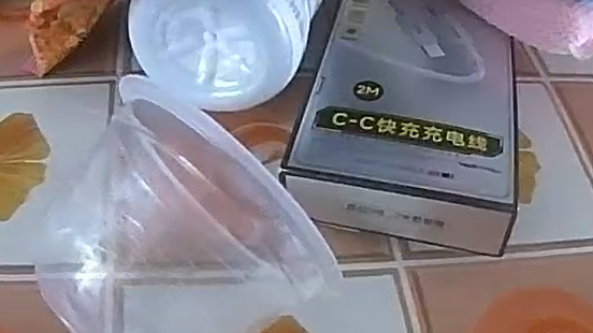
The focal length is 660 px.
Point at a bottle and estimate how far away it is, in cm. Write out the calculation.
Position in the image: (223, 47)
Edge pixels: (134, 53), (306, 44)
Size in the image = √((306 − 134)² + (53 − 44)²) = 172 px
Real size ≈ 6.5 cm
Distance = focal length × real size / size in the image = 660 × 6.5 / 172 = 24.9 cm
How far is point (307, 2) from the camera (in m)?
0.244
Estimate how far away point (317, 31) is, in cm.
28.1
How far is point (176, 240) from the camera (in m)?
0.162
